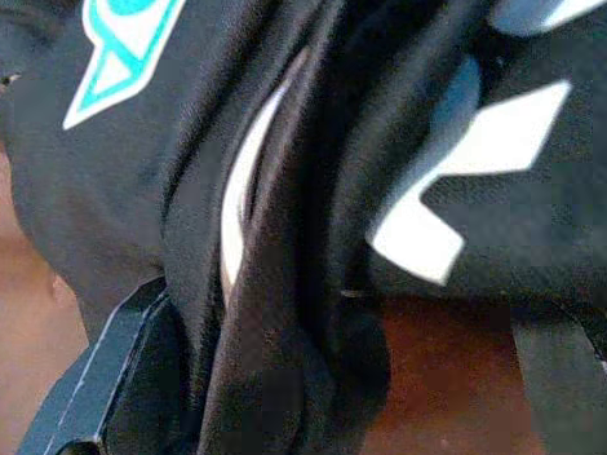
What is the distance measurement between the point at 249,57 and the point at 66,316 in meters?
0.249

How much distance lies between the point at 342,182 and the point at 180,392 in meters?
0.047

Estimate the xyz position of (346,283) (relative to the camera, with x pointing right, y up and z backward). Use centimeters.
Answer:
(0.6, -0.8, -7.4)

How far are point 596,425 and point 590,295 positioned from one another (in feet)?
0.080

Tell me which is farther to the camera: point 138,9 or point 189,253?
point 138,9

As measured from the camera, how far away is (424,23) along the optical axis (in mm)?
65

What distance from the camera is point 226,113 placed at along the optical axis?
85 mm

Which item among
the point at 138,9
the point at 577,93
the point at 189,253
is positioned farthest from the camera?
the point at 138,9

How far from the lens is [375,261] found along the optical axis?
0.071m

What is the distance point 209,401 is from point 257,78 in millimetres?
49

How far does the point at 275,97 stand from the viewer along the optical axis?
7.1cm

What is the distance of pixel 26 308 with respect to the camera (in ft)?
1.035

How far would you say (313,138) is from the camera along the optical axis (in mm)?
67

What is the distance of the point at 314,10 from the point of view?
69 mm

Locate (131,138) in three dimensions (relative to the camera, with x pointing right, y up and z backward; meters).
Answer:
(-0.036, 0.018, -0.109)

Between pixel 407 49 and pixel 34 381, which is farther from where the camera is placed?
pixel 34 381

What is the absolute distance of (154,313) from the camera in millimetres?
85

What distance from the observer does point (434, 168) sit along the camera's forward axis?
0.066 m

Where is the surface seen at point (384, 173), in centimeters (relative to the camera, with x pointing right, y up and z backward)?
(1.0, 0.7, -6.7)

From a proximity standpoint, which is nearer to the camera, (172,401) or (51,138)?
(172,401)

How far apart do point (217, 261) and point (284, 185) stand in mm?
20

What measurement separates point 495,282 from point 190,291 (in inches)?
1.80

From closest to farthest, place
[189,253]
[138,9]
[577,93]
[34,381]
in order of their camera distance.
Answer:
[577,93] < [189,253] < [138,9] < [34,381]
